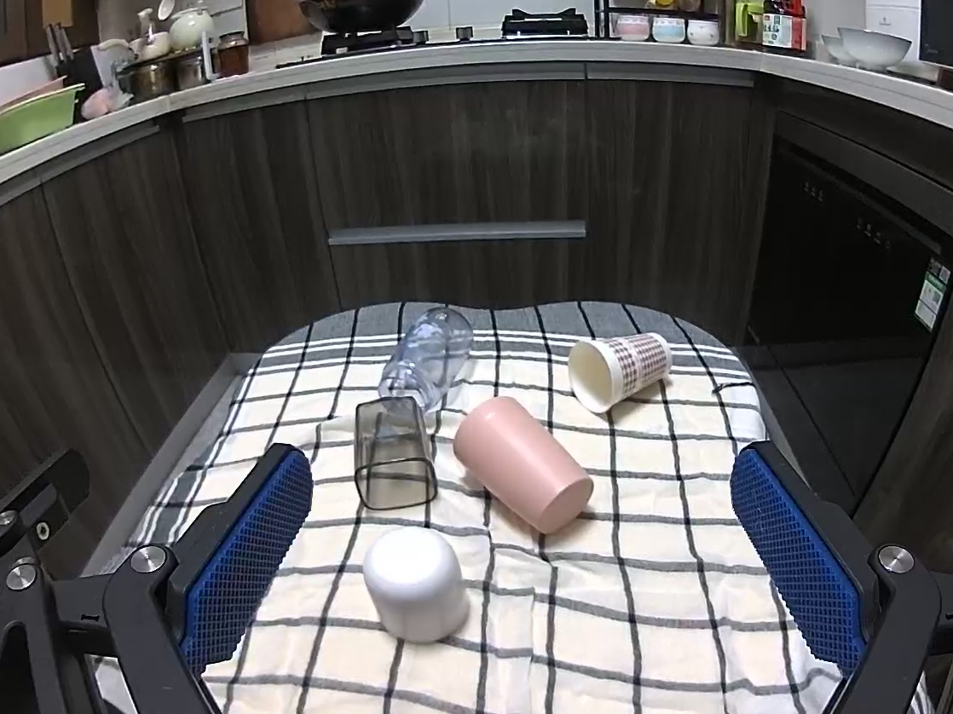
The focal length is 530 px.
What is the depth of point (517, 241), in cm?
115.9
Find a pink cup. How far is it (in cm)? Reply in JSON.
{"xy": [501, 442], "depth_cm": 40.5}
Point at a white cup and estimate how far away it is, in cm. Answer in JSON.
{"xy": [609, 369], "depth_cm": 48.6}
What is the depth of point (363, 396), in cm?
55.4
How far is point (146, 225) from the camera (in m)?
0.958
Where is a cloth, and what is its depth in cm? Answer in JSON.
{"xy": [629, 665], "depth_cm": 28.2}
